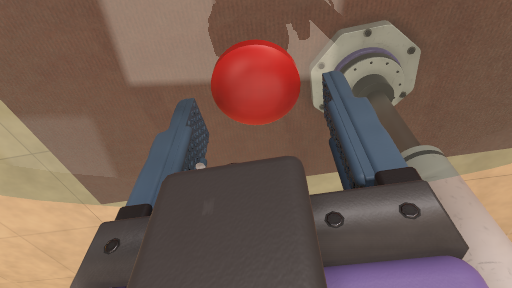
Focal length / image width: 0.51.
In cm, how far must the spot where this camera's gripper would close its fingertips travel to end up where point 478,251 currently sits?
46.8

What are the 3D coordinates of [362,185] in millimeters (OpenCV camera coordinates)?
(35, 14, 89)

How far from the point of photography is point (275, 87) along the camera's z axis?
0.162 metres

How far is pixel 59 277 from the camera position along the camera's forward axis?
209.1 centimetres

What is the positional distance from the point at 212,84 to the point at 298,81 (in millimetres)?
53

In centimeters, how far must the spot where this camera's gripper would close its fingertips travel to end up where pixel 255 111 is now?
1.7

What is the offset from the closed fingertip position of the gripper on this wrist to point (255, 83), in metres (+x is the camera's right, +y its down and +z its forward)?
(-0.003, -0.014, 0.004)

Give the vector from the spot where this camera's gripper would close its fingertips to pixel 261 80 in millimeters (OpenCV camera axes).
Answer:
(0, -15, 2)

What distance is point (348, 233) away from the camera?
6.4 cm

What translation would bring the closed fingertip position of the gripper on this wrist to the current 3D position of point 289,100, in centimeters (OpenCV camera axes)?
(1.8, -0.5, 1.4)

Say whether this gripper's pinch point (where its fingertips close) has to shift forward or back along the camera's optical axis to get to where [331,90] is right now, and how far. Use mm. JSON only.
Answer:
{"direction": "back", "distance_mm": 28}

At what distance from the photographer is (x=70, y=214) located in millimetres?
1541

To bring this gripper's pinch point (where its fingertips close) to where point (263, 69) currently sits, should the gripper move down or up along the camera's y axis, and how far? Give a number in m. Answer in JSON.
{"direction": "up", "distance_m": 0.021}

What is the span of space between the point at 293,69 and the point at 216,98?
0.051m

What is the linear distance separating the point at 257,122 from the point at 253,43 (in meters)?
0.052

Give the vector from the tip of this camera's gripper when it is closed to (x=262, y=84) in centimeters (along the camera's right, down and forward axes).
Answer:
(0.1, -1.3, 0.4)

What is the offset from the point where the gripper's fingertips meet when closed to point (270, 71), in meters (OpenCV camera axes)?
(0.005, -0.020, -0.001)

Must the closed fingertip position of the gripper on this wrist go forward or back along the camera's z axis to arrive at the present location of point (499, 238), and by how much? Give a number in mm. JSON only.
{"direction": "forward", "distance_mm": 268}

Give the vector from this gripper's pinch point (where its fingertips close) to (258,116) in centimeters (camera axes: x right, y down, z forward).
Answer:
(-0.1, 0.4, 2.0)

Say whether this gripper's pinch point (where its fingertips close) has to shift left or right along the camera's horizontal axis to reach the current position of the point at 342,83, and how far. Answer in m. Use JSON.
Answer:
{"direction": "right", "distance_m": 0.039}
